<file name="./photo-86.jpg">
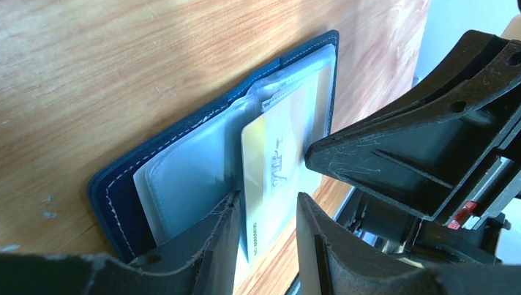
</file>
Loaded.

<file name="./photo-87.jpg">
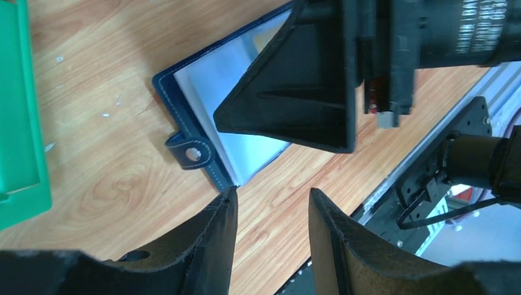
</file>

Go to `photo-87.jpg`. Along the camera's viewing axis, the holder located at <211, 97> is 9 in out.
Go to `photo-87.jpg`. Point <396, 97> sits 5 in from the camera.
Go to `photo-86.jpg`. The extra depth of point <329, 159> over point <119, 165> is 3 in.
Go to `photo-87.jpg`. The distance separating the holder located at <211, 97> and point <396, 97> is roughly 5 in.
